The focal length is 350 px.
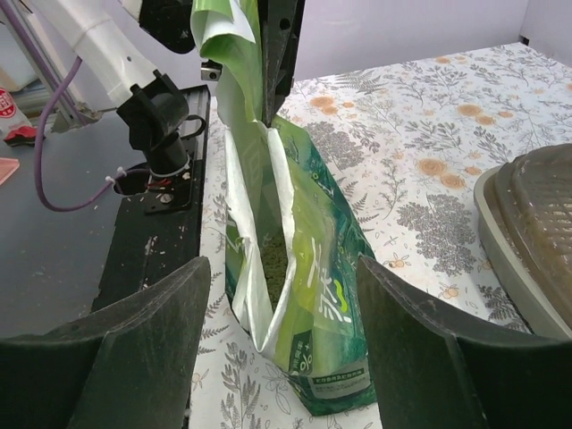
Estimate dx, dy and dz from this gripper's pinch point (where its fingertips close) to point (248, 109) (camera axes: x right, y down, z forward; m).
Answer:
(-0.017, -0.072, 0.020)

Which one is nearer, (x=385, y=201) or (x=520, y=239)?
(x=520, y=239)

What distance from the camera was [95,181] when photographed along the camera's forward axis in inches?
23.43

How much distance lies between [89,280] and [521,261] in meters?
0.470

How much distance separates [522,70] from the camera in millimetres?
683

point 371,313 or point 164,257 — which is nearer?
point 371,313

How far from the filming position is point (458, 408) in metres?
0.065

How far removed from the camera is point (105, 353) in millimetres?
64

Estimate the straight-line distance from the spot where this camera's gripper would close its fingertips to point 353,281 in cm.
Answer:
10.1

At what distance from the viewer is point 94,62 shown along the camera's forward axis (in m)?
0.443

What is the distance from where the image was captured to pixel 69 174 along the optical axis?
624mm

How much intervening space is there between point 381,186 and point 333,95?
29.9 centimetres

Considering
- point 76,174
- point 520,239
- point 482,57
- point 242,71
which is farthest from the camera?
point 482,57

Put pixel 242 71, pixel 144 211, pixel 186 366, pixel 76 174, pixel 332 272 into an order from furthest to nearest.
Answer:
pixel 76 174, pixel 144 211, pixel 332 272, pixel 242 71, pixel 186 366

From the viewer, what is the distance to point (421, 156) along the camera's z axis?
20.65 inches

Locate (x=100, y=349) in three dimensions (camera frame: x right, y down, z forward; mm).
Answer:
(-33, 24, 62)

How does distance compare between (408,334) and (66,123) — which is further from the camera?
(66,123)

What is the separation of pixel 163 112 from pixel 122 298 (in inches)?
9.78

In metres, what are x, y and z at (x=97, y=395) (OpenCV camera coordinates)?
(-0.034, 0.032, 0.063)

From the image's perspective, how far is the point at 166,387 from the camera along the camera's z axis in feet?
0.317

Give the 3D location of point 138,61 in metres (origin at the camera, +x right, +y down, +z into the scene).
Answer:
(-0.197, -0.209, 0.462)

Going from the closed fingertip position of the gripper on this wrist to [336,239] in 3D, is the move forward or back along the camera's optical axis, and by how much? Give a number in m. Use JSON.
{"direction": "forward", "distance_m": 0.092}

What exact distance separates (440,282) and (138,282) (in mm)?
344

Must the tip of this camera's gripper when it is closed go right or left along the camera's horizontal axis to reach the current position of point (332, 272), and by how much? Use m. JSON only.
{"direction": "right", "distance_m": 0.030}

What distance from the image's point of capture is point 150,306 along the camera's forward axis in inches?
3.54

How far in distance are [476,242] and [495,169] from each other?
0.277ft

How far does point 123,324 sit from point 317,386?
0.678ft
